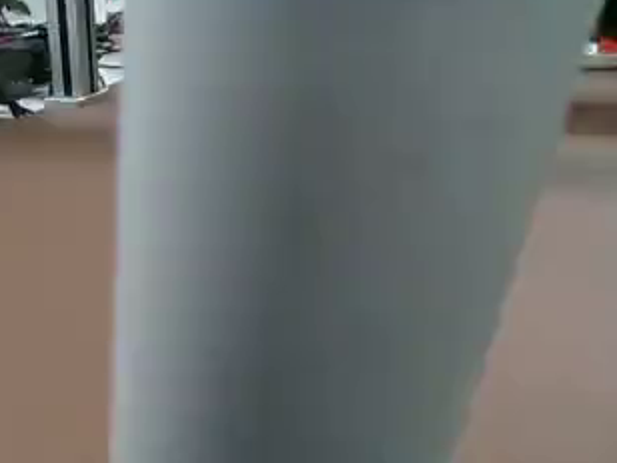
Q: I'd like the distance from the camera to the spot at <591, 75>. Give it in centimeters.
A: 110.5
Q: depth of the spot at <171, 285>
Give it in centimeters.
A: 11.4
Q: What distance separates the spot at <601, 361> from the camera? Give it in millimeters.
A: 328
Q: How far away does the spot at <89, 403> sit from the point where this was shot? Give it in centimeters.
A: 28.3
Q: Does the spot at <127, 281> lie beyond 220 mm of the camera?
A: Nope
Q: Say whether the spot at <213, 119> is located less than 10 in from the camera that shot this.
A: Yep
